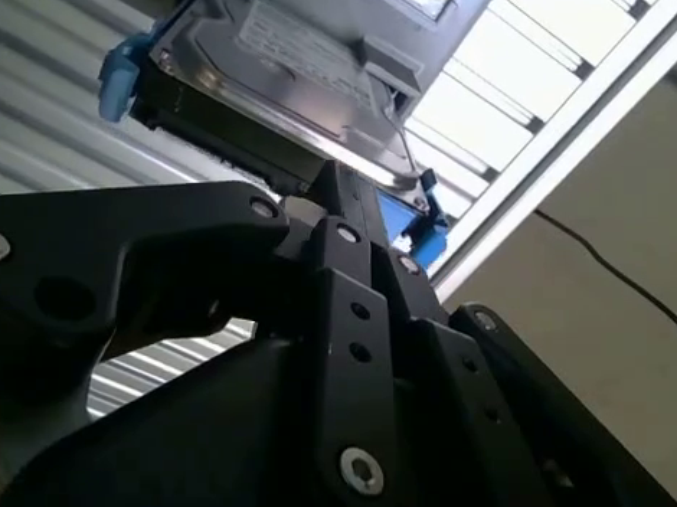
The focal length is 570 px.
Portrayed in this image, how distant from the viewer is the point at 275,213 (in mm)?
111

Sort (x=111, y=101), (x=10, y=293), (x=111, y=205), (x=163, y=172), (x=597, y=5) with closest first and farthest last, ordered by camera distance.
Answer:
(x=10, y=293) → (x=111, y=205) → (x=111, y=101) → (x=597, y=5) → (x=163, y=172)

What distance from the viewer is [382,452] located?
69mm

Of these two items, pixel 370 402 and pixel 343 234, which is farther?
pixel 343 234

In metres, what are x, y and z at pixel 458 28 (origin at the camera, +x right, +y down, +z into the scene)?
(0.063, -0.117, 0.291)

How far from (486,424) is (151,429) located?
0.04m

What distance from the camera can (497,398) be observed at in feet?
0.29

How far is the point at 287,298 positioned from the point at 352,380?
0.118ft

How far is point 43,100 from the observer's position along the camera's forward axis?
31.2 centimetres

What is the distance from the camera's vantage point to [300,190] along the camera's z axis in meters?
0.18

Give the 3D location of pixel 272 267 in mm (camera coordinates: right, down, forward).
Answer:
(-13, 3, 109)

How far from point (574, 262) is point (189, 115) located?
0.59 meters

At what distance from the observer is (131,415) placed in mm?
67

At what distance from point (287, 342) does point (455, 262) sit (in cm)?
31.4

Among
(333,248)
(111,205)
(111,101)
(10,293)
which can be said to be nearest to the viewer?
(10,293)

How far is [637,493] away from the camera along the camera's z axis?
0.09 m

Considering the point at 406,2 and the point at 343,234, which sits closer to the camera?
the point at 343,234

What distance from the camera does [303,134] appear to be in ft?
0.56

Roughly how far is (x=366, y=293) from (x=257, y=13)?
183 millimetres

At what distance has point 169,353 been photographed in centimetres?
43.5

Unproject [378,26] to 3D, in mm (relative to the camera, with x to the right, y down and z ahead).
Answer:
(21, -118, 289)

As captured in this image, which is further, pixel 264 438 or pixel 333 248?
pixel 333 248

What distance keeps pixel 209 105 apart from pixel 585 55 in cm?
23.7
